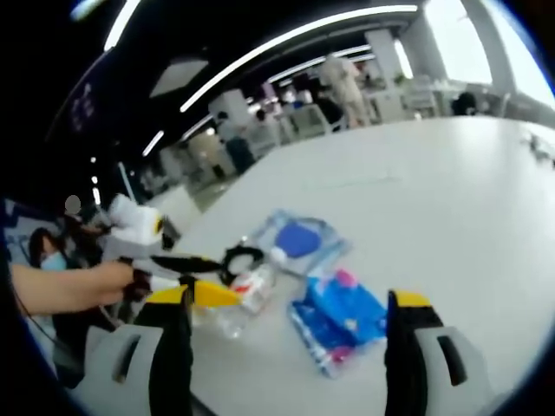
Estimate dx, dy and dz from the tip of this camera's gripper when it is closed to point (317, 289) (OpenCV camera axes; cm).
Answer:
(3.1, 5.2, 10.4)

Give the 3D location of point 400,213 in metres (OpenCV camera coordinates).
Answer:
(0.221, 0.005, 0.310)

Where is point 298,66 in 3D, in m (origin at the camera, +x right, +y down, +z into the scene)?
(0.351, -4.203, 4.131)

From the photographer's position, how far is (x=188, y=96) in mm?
3683

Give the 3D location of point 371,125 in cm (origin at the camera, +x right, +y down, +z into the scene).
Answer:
(128.6, -130.0, 236.5)

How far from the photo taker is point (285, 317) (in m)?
0.242

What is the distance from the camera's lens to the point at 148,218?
184 millimetres

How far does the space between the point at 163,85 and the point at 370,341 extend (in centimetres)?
372.8

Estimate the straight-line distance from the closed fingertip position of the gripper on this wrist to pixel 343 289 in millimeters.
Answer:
135

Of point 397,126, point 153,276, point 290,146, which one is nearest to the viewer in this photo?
point 153,276

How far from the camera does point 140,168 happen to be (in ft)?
12.867

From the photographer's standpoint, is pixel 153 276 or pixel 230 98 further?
pixel 230 98

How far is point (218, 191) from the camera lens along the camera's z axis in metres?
3.791

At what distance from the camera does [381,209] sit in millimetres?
344

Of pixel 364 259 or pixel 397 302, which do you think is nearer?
pixel 397 302

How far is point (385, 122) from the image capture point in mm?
2448

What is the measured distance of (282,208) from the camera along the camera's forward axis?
20.08 inches

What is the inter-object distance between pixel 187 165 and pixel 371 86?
573.6 cm

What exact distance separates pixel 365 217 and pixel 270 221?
0.215 metres

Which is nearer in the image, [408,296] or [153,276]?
[408,296]

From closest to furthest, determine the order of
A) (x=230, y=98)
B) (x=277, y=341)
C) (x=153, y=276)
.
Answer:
(x=153, y=276)
(x=277, y=341)
(x=230, y=98)

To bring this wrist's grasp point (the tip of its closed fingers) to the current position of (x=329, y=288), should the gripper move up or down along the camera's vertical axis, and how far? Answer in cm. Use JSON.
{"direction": "down", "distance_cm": 5.2}

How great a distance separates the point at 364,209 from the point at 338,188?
0.408 ft

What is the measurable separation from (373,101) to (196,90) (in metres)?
4.171

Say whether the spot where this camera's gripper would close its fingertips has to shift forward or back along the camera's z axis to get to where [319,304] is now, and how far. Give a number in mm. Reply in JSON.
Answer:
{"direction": "forward", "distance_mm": 85}

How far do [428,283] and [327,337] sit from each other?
155 millimetres

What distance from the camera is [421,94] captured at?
1843mm
